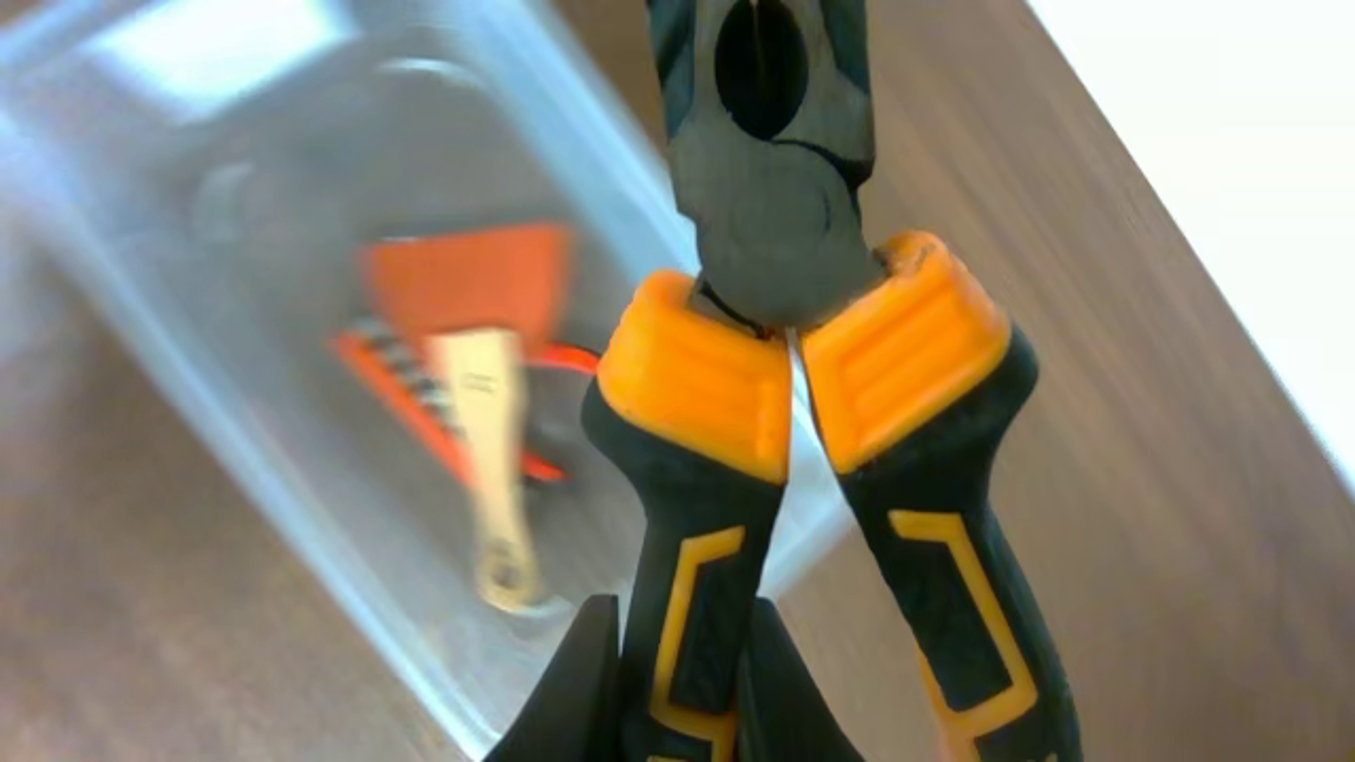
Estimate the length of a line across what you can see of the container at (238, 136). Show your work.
True size: about 26.9 cm
Opposite edges: (195, 431), (604, 87)
Apparent size = sqrt((604 - 195)^2 + (431 - 87)^2) = 534 px
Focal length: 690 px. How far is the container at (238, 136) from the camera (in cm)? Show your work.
Depth = focal length * true size / apparent size = 690 * 26.9 / 534 = 34.8 cm
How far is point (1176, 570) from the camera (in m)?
0.41
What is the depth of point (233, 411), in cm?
32.9
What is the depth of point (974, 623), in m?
0.07
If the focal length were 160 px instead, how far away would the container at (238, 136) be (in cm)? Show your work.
Depth = focal length * true size / apparent size = 160 * 26.9 / 534 = 8.1 cm
